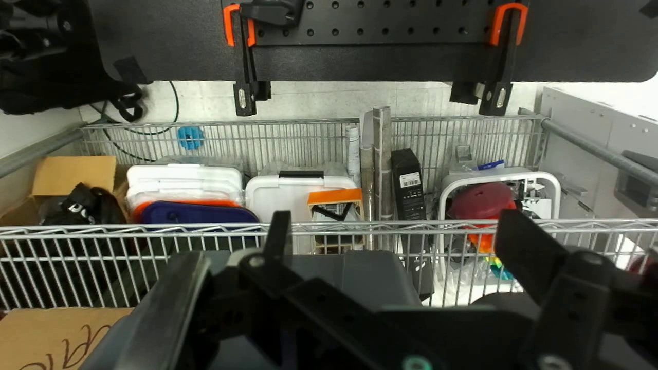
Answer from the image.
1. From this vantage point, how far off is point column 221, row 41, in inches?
Approx. 15.7 in
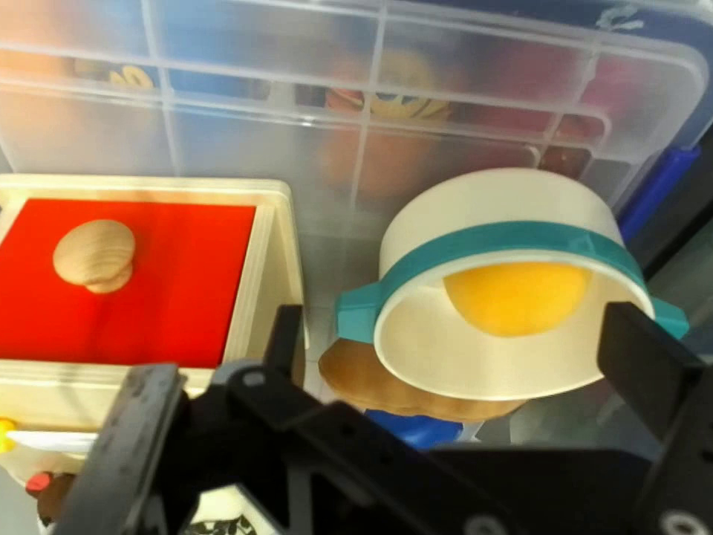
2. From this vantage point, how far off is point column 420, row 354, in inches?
Approx. 11.1 in
